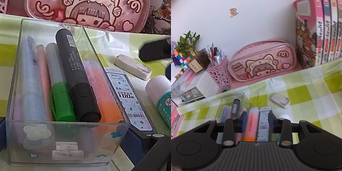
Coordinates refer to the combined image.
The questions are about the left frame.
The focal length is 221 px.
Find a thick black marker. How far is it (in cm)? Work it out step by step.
Pixel: (77, 77)
Edges: (65, 79), (86, 73)
Size in the image = sqrt((86 - 65)**2 + (79 - 73)**2) = 22 px
Actual size ~ 1.8 cm
Distance = focal length * actual size / size in the image = 221 * 1.8 / 22 = 18.1 cm
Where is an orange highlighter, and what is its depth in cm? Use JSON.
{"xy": [105, 92], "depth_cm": 16.0}
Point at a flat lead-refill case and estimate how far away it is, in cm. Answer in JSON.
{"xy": [128, 98], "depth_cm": 22.3}
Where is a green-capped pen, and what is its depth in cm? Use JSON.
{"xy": [61, 98], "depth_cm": 16.2}
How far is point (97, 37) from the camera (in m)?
0.339
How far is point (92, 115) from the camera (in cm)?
14.4
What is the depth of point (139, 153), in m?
0.106
